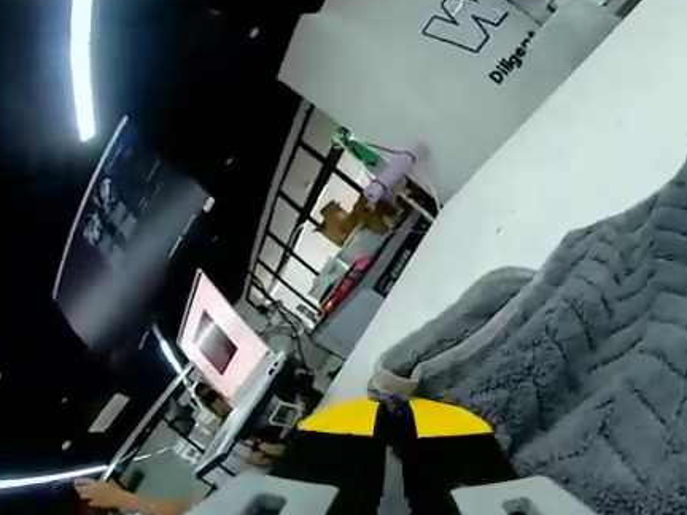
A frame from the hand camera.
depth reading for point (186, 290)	0.74 meters
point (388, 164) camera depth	2.37 meters
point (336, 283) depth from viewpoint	2.94 meters
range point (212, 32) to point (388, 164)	1.80 meters
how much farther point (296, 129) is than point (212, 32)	1.92 meters
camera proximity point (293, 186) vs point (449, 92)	Point (449, 92)
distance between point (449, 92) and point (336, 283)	1.86 meters
